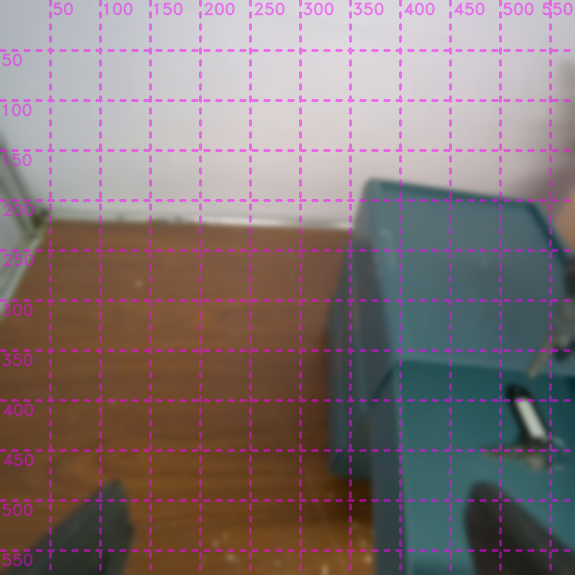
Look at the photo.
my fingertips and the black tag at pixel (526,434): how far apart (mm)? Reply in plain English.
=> The gap from the gripper tips to the black tag at pixel (526,434) is around 254 mm.
